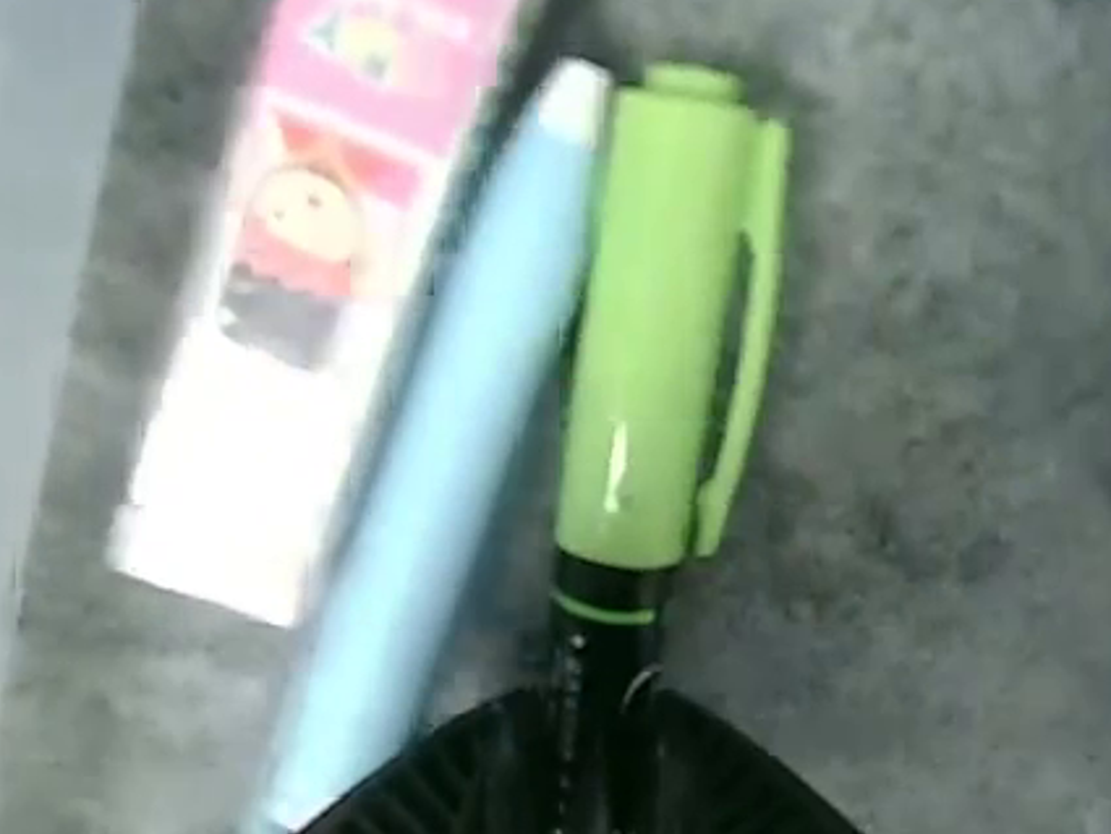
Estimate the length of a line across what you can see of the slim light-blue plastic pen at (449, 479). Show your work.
Real size ≈ 1.1 cm
Edges: (382, 454), (495, 497)
Size in pixels = √((495 − 382)² + (497 − 454)²) = 121 px
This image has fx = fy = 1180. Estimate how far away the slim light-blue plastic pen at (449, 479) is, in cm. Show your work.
Distance = focal length × real size / size in pixels = 1180 × 1.1 / 121 = 10.7 cm
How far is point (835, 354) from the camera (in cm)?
11.1
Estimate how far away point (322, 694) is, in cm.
11.5
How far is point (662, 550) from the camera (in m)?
0.114
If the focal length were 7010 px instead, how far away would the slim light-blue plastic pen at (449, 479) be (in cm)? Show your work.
Distance = focal length × real size / size in pixels = 7010 × 1.1 / 121 = 63.7 cm
